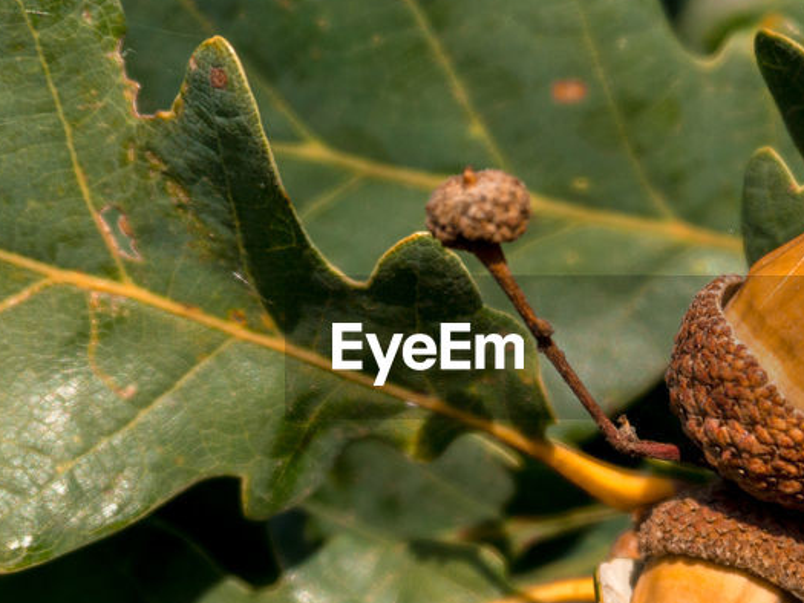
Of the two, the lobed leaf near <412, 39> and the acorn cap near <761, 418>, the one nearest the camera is the acorn cap.
